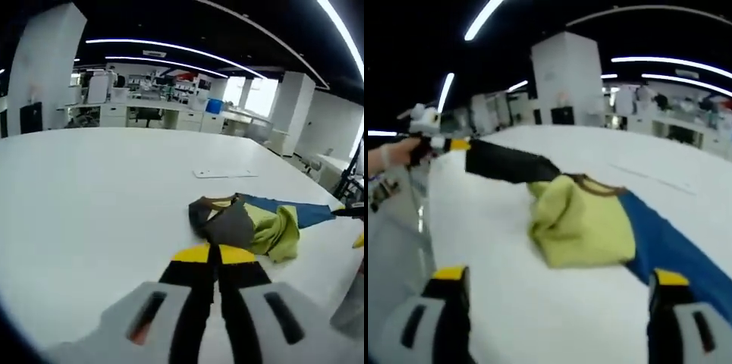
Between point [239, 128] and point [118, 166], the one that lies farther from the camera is point [239, 128].
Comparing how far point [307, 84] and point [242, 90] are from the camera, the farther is point [242, 90].
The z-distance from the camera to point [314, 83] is 2.78 m.
